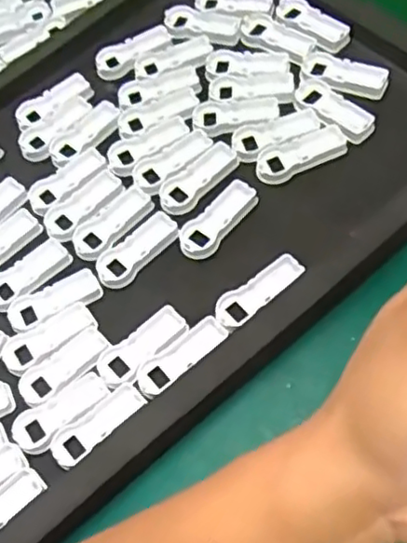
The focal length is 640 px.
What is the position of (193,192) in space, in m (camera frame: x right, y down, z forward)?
(-0.007, -0.048, 0.405)

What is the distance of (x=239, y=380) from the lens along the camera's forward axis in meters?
0.340

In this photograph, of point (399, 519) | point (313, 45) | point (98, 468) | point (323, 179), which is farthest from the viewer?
point (313, 45)

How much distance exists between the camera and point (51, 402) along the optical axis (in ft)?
1.127

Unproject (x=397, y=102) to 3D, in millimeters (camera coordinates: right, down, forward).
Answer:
(120, -103, 418)

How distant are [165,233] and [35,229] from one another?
8.3 cm

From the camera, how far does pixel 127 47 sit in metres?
0.469

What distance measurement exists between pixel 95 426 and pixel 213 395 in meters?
0.066

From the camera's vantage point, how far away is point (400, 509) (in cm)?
20.9

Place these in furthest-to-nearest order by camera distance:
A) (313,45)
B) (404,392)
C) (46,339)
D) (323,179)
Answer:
(313,45) > (323,179) > (46,339) > (404,392)

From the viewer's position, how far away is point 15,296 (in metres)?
0.379

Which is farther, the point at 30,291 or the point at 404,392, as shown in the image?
the point at 30,291

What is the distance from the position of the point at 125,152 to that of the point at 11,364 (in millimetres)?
157

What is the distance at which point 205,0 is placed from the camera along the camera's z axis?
48.5 cm

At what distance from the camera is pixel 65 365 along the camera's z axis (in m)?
0.351

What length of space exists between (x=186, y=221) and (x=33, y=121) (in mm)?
138

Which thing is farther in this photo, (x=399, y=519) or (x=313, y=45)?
(x=313, y=45)

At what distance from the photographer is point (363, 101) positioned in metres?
0.422

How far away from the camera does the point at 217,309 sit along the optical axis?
0.358 m

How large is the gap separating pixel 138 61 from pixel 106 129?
2.44 inches

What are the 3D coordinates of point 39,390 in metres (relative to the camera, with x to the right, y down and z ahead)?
(-0.092, 0.067, 0.349)

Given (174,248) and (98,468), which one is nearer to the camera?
(98,468)

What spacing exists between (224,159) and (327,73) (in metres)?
0.090
